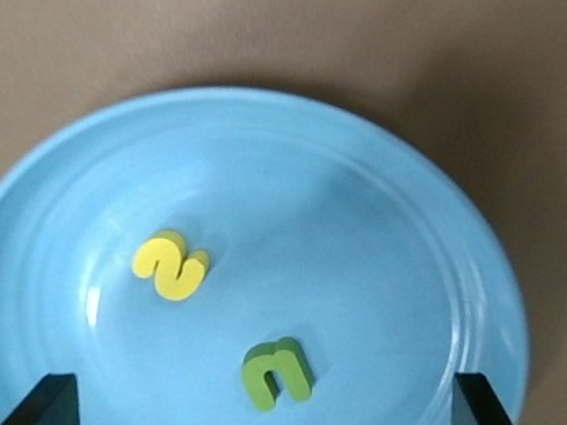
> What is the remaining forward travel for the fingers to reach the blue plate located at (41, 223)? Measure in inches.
2.3 inches.
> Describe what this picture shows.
Two small letter-shaped pieces, one yellow and one green, lie on a round blue plate on a brown surface, with dark gripper tips at the lower edges.
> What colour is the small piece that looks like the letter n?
Green
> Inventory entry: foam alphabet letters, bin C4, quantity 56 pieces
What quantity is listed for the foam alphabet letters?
56 pieces
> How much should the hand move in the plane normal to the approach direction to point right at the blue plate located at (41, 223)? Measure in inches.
Left 3.3 inches, then up 1.2 inches.
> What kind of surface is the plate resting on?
A plain brown surface
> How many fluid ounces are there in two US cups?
Two US cups equal 16 US fluid ounces.
